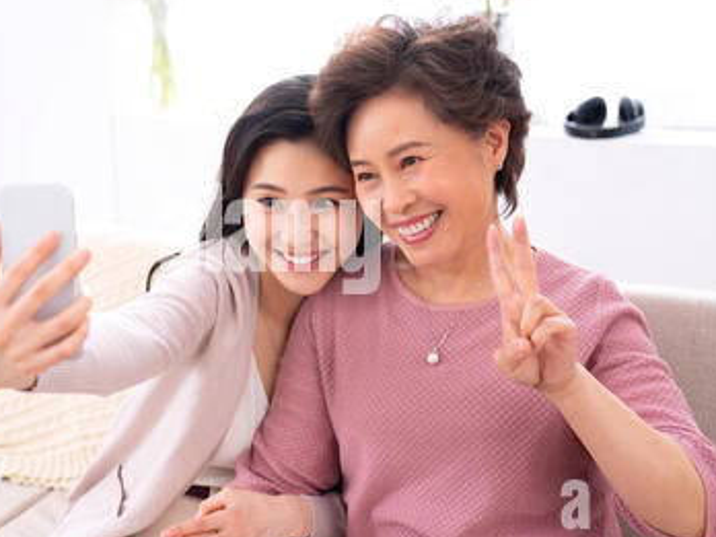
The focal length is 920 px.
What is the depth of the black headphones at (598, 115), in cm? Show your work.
Endpoints: (565, 117), (645, 117)
Physical size ~ 20.9 cm
Size in the image = 645 - 565 = 80 px
Distance from the camera = focal length * physical size / size in the image = 920 * 20.9 / 80 = 240.3 cm
